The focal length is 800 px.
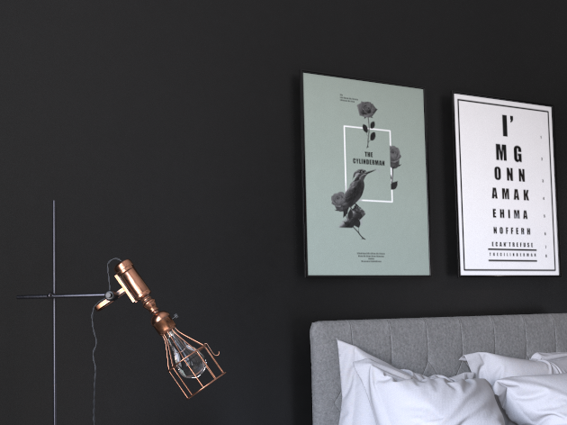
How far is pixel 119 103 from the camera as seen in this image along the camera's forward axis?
380 cm

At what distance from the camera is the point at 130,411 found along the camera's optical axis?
11.9ft

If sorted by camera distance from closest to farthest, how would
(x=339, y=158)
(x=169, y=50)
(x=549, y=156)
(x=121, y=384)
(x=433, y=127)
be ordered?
1. (x=121, y=384)
2. (x=169, y=50)
3. (x=339, y=158)
4. (x=433, y=127)
5. (x=549, y=156)

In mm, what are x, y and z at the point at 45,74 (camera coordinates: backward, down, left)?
(-3675, -610, 1052)

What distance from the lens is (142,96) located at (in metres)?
3.85

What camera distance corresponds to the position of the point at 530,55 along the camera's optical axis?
195 inches

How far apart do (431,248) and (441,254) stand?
0.42 feet

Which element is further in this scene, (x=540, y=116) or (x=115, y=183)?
(x=540, y=116)

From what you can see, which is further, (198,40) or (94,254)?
(198,40)

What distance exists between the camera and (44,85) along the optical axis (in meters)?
3.67

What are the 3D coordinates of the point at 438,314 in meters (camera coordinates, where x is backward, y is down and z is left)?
(-4.42, 0.57, -0.87)

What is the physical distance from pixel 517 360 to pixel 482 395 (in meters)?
0.59

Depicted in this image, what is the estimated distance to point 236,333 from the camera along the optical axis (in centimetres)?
390

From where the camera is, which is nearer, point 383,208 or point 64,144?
point 64,144

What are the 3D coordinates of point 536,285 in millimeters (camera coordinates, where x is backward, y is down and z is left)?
(-4756, 445, -1544)

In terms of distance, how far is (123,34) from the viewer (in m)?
3.85

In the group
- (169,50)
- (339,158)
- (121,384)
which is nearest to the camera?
(121,384)

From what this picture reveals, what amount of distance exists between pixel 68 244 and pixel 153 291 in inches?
17.0

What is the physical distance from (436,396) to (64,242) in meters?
1.81

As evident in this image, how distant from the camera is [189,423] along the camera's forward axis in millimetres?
3740

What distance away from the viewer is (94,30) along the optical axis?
3.79 m

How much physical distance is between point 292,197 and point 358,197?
0.37m

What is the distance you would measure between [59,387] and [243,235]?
1.11m
